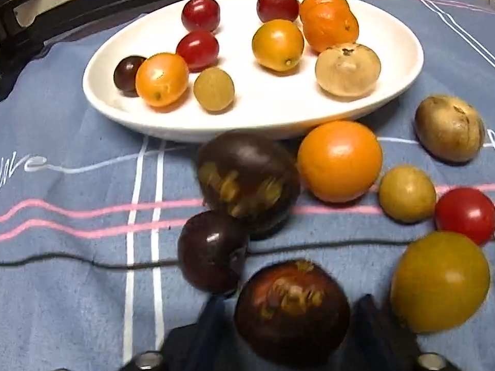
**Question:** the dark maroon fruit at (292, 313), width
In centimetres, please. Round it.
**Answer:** Side to side, the width of the dark maroon fruit at (292, 313) is about 4 cm.

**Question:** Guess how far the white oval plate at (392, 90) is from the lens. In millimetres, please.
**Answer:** In camera coordinates, the white oval plate at (392, 90) has a depth of 152 mm.

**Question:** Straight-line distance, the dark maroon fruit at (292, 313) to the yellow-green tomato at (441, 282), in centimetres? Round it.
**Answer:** distance from the dark maroon fruit at (292, 313) to the yellow-green tomato at (441, 282) is roughly 5 cm

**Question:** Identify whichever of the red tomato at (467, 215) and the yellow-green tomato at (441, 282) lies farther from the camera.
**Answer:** Of the two, the red tomato at (467, 215) and the yellow-green tomato at (441, 282), the farther is the red tomato.

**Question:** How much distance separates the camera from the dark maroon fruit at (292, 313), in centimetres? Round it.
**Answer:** The dark maroon fruit at (292, 313) appears at a camera distance of 10 cm.

